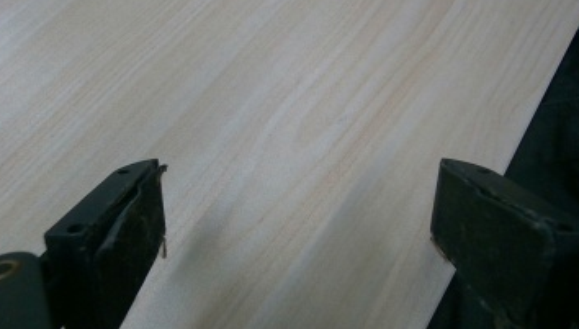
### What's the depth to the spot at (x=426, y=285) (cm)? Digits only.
11.7

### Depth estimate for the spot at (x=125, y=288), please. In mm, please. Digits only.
71

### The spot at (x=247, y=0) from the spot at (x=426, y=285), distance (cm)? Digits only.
13.4

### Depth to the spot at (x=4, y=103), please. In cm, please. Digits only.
13.4

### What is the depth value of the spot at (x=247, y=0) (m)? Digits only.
0.155

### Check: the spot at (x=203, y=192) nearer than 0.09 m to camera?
no

